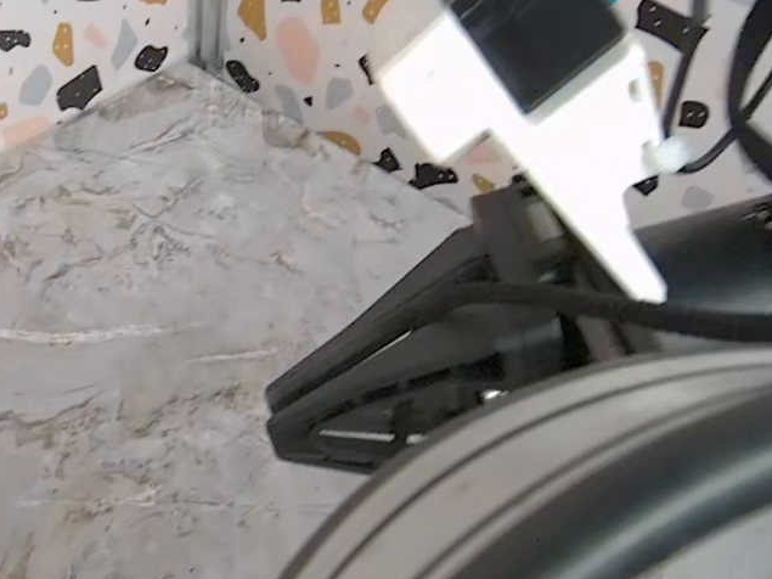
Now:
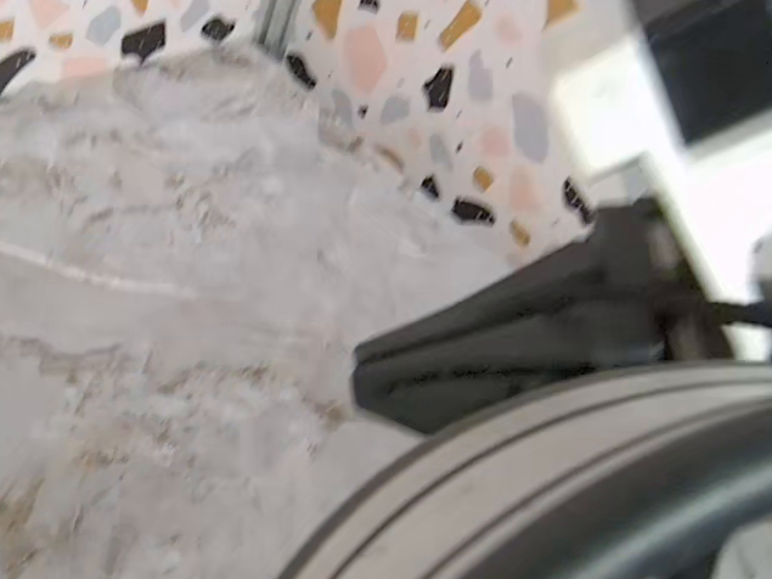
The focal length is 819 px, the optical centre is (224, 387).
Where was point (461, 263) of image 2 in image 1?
[424, 231]
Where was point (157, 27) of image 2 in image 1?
[89, 72]
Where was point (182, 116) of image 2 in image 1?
[126, 154]
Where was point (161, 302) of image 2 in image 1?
[126, 346]
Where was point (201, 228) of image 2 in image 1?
[157, 262]
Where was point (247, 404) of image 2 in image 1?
[223, 427]
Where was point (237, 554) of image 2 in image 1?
out of view
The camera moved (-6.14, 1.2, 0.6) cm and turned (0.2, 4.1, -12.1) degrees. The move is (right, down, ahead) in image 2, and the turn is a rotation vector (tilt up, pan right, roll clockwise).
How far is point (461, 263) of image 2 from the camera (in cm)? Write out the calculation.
Same point in image 1: (424, 231)
Lens distortion: small, but non-square pixels can throw off triangulation
Depth ≈ 71.9 cm
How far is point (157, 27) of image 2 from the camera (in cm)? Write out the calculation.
Same point in image 1: (89, 72)
Lens distortion: small, but non-square pixels can throw off triangulation
Depth ≈ 80.0 cm
